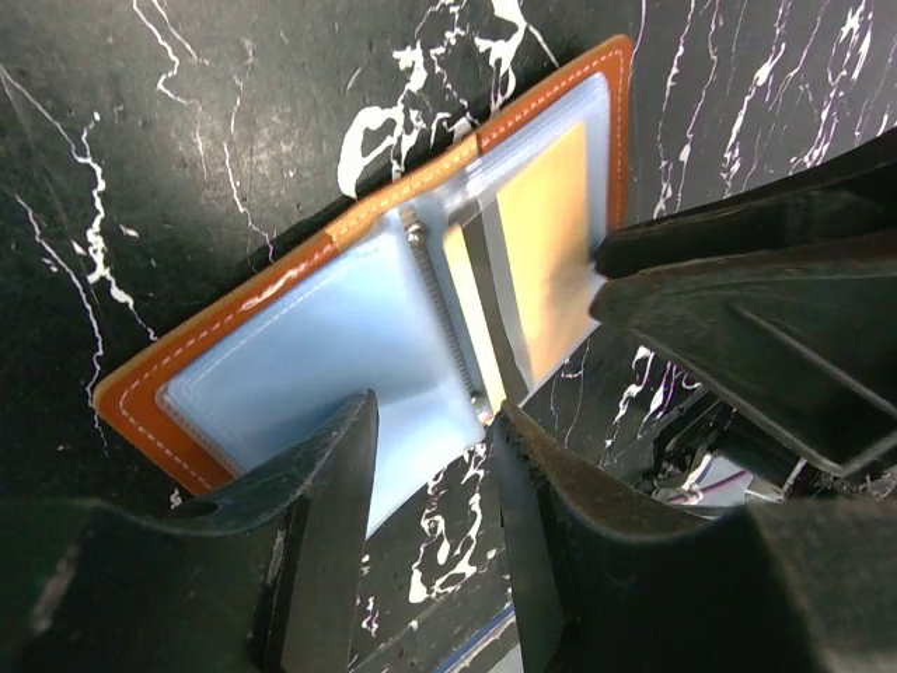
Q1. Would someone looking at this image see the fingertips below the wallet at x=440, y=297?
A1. Yes.

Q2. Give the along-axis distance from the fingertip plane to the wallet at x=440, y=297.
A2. The wallet at x=440, y=297 is 2 centimetres ahead.

